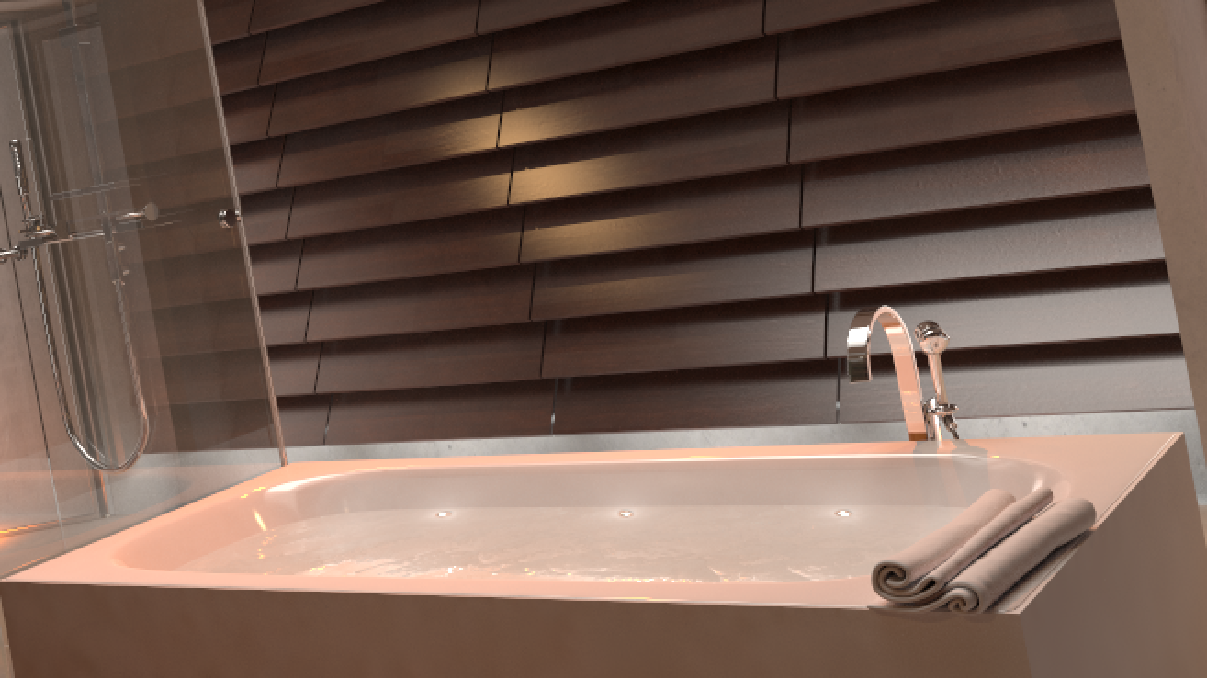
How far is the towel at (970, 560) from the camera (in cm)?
218.3
